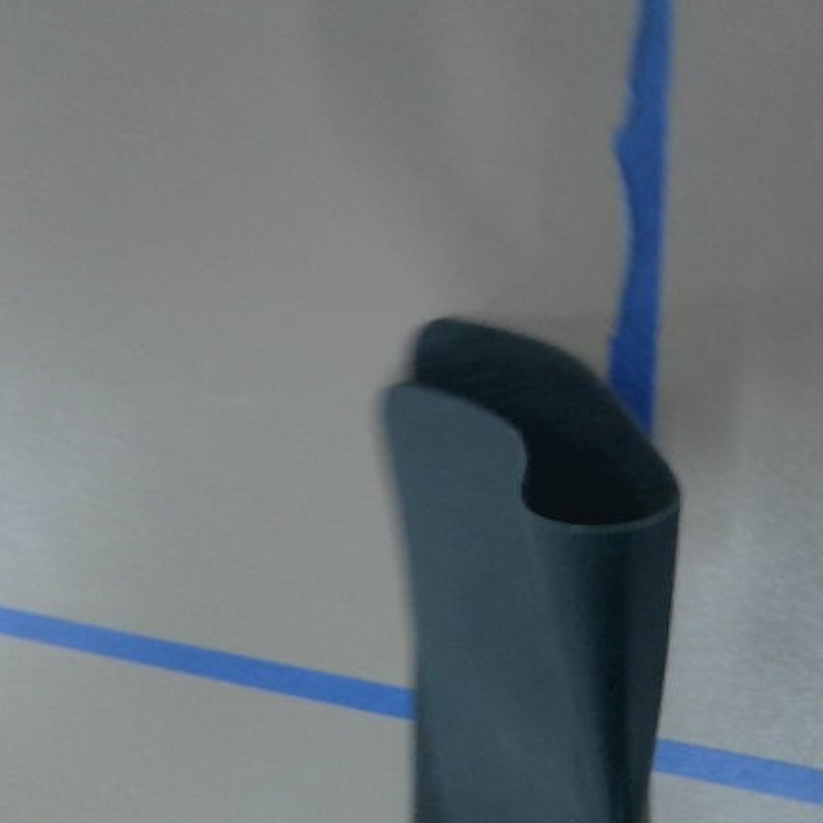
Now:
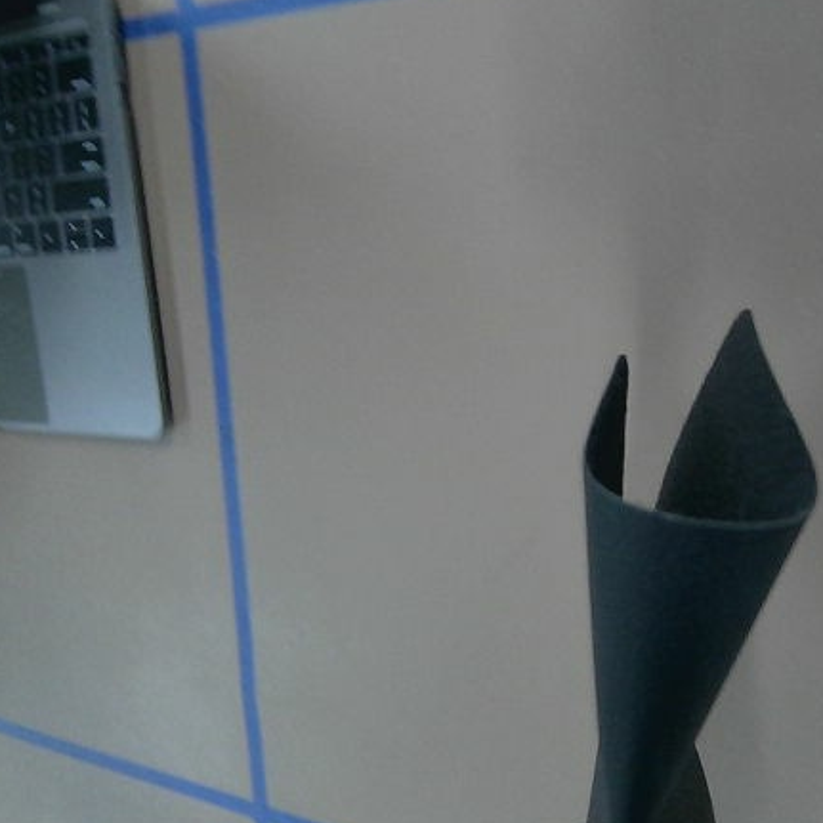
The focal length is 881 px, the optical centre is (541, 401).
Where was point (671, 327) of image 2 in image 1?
out of view
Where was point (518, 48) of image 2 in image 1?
out of view
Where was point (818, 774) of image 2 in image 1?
[178, 323]
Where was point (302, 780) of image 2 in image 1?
out of view
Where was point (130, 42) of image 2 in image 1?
out of view
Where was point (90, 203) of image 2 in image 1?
out of view
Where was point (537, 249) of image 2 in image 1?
out of view
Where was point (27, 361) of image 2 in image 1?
out of view
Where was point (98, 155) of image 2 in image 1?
out of view
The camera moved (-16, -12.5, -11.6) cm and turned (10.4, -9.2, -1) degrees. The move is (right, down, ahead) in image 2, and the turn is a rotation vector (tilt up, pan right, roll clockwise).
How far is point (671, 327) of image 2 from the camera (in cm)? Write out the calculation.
Match in image 1: out of view, so can't triangulate
Estimated depth ≈ 33.4 cm
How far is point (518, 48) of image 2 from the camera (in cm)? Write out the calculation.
Match in image 1: out of view, so can't triangulate
Estimated depth ≈ 34.0 cm
